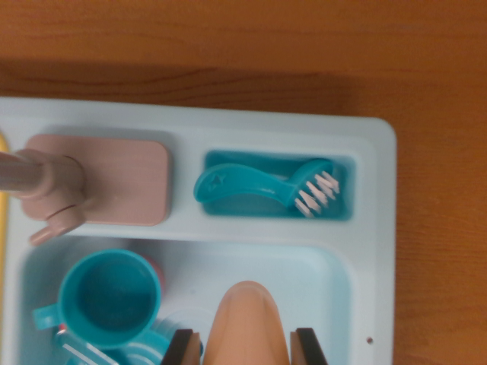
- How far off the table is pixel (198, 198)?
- 10.4 centimetres
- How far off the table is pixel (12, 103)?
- 9.9 centimetres
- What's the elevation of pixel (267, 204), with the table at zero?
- 8.1 centimetres
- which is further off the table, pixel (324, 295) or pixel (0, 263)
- Pixel (0, 263)
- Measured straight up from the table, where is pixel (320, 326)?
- 3.6 centimetres
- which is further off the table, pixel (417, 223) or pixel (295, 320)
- Pixel (295, 320)
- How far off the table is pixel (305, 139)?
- 9.7 centimetres
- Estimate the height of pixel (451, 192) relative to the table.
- 0.0 centimetres
